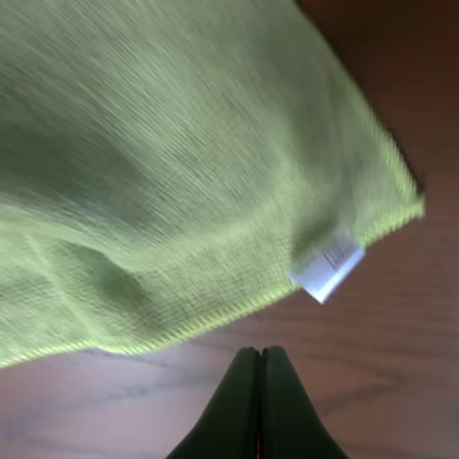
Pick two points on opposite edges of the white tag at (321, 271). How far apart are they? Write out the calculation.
True span ≈ 2.6 cm
Edge pixels: (306, 290), (351, 238)
Span in pixels = √((351 − 306)² + (290 − 238)²) = 69 px
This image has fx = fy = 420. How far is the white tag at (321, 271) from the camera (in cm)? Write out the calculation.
Distance = focal length × true span ÷ span in pixels = 420 × 2.6 ÷ 69 = 15.8 cm
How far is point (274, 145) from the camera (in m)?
0.139
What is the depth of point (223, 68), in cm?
12.9
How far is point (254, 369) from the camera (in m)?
0.080
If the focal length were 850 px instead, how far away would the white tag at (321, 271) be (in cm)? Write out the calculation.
Distance = focal length × true span ÷ span in pixels = 850 × 2.6 ÷ 69 = 32.0 cm
